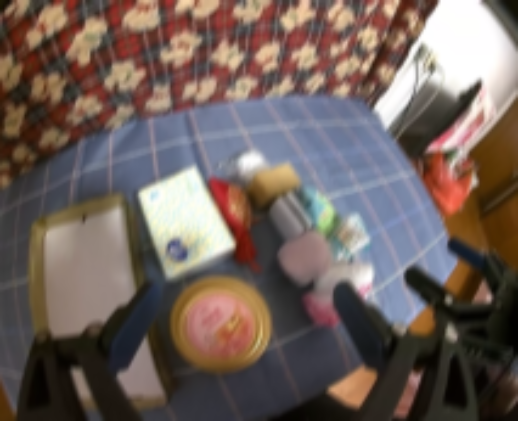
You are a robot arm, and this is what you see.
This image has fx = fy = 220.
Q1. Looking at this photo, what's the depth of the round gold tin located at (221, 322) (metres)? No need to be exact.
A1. about 0.21 meters

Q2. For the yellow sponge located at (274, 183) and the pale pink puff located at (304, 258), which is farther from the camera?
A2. the yellow sponge

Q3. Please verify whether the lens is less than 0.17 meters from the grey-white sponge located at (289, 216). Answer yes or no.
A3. no

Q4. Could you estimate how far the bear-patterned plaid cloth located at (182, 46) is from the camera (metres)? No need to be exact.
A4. about 0.27 meters

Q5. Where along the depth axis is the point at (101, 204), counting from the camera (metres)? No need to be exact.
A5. about 0.26 meters

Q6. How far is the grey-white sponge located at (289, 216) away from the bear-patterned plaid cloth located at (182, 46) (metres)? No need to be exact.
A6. about 0.34 meters

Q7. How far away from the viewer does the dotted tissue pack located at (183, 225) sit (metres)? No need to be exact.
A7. about 0.25 meters

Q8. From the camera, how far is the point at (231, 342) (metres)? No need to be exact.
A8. about 0.20 meters

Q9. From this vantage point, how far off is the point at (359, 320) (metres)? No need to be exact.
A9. about 0.08 meters

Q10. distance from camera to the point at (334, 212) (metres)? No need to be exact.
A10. about 0.33 meters

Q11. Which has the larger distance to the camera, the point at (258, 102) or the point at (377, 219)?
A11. the point at (258, 102)

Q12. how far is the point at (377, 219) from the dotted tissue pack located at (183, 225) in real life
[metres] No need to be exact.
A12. about 0.35 meters

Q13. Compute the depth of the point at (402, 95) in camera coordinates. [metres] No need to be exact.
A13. about 0.62 meters

